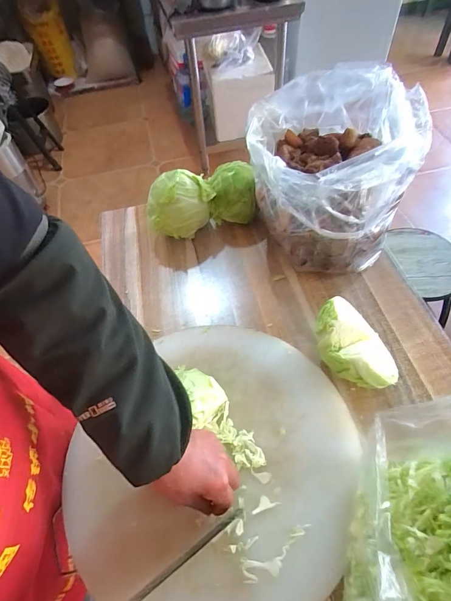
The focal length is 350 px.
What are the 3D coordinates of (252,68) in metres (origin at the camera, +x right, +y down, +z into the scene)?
(0.149, -1.280, 1.930)

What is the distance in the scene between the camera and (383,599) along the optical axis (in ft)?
1.05

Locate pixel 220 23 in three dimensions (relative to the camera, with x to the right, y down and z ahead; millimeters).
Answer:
(-25, -1326, 1680)

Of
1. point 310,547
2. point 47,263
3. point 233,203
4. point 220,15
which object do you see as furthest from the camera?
point 220,15

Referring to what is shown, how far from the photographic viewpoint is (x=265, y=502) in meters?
0.46

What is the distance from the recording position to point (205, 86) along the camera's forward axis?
2289 millimetres

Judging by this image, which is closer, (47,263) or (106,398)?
(47,263)

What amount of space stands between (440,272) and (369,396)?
0.70m

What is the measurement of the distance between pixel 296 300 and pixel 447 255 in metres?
0.70

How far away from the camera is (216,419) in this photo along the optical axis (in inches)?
20.49

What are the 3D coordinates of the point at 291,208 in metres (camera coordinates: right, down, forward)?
(0.111, -0.154, 0.588)

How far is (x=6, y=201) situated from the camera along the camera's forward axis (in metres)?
0.27

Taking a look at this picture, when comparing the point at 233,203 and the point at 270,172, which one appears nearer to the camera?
the point at 270,172

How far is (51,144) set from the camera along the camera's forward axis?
2.42 metres

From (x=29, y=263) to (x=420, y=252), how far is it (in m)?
1.16

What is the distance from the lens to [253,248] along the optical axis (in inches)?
30.07

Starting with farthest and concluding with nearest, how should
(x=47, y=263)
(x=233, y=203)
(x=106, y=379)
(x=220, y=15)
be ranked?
1. (x=220, y=15)
2. (x=233, y=203)
3. (x=106, y=379)
4. (x=47, y=263)

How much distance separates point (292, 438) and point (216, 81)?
2.30m

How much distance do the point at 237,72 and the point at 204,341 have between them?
6.434ft

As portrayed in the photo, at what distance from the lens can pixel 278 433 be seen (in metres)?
0.52

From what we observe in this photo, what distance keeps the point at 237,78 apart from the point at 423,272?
1657 millimetres

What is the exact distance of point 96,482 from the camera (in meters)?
0.49

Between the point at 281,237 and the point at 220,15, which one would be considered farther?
the point at 220,15
